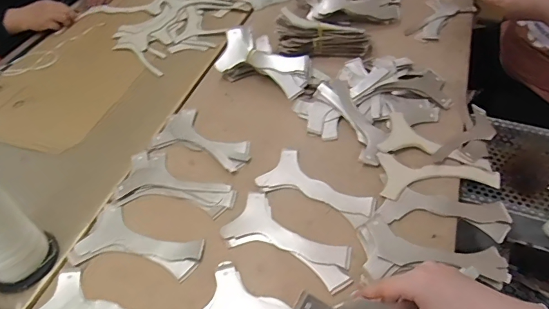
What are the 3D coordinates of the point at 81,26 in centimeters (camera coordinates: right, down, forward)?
(-49.2, -32.7, 101.8)

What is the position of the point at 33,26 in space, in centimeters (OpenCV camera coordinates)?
(-59.2, -31.6, 98.2)

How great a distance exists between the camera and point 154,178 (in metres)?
0.662

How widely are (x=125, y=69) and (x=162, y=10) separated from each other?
24.0cm

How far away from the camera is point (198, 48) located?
0.924 metres

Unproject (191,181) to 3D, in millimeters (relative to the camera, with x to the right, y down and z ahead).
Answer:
(-136, 44, 657)

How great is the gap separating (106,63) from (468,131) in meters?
0.768

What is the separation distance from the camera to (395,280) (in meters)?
0.381

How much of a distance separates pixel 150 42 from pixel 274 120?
409mm

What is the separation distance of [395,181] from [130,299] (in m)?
0.420

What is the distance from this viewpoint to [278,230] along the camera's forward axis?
0.585 meters

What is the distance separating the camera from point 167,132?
729 mm

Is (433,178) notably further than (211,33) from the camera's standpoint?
No

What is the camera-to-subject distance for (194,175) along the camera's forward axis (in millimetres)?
667

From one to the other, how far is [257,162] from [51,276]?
0.345 meters

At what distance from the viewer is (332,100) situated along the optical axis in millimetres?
733

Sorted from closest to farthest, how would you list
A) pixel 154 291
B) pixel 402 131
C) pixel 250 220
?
pixel 154 291, pixel 250 220, pixel 402 131

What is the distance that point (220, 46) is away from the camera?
2.984 feet

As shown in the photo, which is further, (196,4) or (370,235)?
(196,4)

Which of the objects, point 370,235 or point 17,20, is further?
point 17,20

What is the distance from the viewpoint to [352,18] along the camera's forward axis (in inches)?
36.23

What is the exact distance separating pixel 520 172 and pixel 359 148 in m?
0.261

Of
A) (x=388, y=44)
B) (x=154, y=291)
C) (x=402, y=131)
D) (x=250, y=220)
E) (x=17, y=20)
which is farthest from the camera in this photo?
(x=17, y=20)
